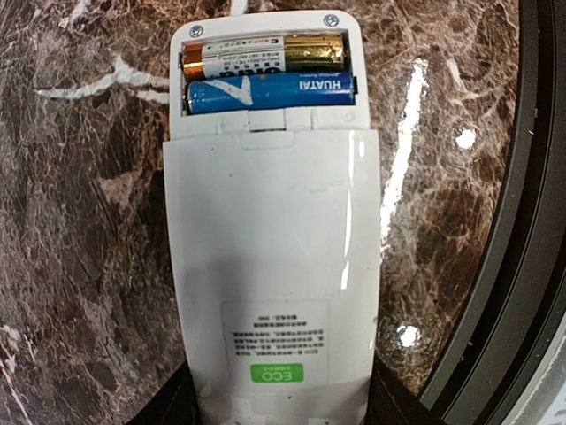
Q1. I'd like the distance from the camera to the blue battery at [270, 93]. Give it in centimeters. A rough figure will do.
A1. Roughly 7 centimetres from the viewpoint.

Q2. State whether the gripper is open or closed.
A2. The gripper is open, with its fingers apart on either side of the white device.

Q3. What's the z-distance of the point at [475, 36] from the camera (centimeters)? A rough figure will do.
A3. 7 centimetres or so.

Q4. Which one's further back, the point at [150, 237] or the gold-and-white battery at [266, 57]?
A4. The point at [150, 237].

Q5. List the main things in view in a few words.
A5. White remote-like device, two batteries, brown marble-patterned surface, dark edge strip, gripper fingers

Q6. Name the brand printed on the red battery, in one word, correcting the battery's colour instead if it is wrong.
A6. Blue

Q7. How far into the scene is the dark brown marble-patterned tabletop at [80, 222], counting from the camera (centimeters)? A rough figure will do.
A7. The camera is 10 centimetres from the dark brown marble-patterned tabletop at [80, 222].

